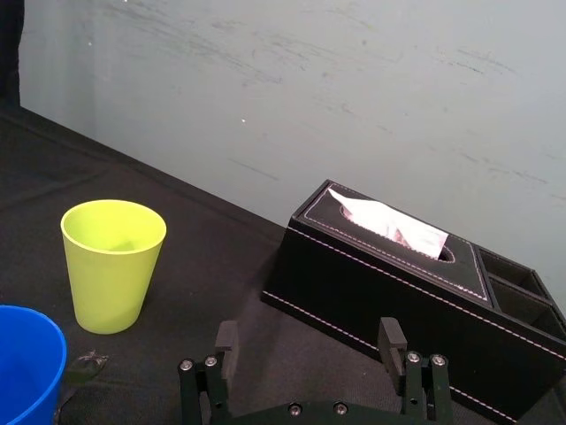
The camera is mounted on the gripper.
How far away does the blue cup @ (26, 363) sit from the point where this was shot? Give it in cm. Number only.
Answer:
16.6
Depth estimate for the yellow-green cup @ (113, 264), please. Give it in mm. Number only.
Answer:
211
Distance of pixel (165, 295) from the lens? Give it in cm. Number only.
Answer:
30.3
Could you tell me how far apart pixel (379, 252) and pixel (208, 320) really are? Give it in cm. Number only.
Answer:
15.4
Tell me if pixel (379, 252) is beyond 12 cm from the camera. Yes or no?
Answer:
Yes.
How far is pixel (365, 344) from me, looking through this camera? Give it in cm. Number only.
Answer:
31.1
